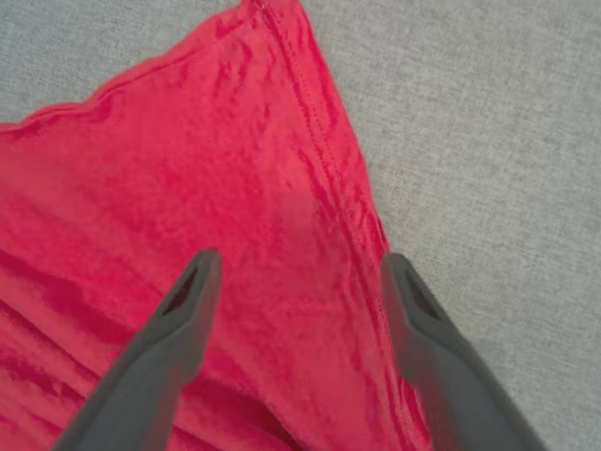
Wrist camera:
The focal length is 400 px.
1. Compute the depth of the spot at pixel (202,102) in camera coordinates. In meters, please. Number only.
0.187
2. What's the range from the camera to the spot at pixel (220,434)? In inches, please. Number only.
7.4
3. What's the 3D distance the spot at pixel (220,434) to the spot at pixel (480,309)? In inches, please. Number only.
5.3
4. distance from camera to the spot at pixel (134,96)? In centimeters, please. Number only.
18.8
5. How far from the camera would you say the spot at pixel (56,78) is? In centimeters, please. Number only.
19.1
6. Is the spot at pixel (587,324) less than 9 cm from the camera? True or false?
False
